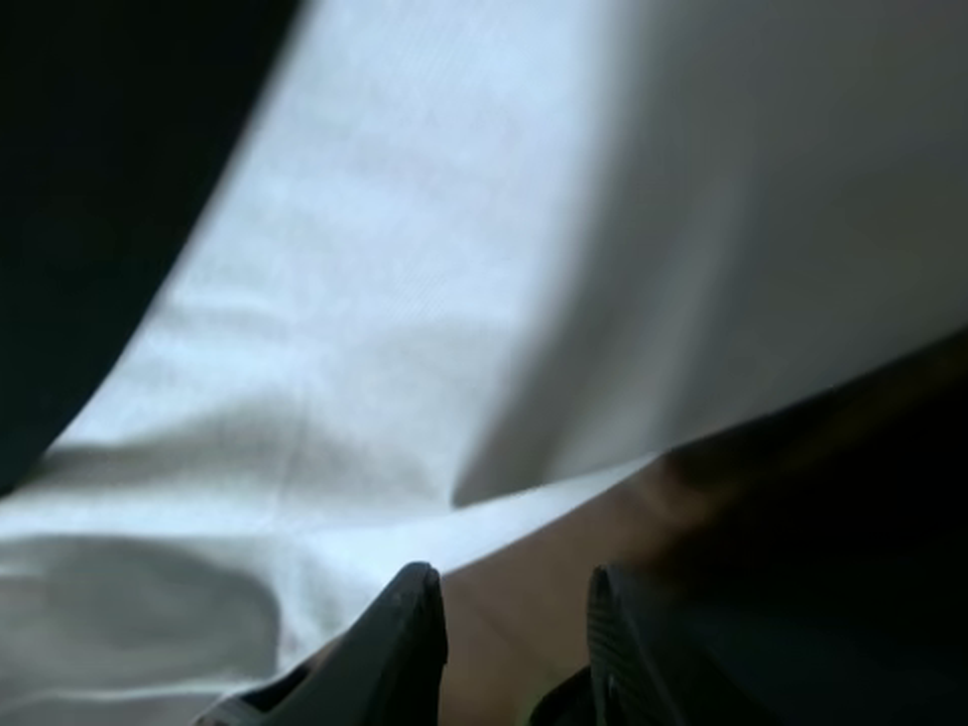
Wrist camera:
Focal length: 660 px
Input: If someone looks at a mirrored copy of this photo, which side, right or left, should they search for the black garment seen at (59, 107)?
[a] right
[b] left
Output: a
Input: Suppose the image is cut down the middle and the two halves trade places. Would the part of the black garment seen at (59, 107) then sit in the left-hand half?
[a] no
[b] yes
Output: a
